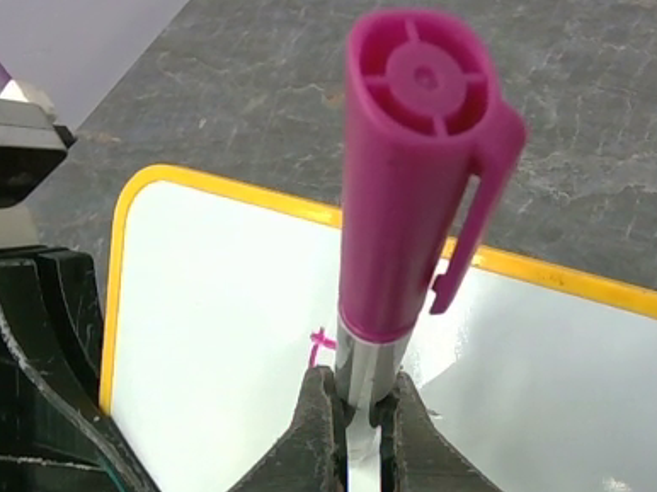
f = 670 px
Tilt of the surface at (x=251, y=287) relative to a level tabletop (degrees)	34
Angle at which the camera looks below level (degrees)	48
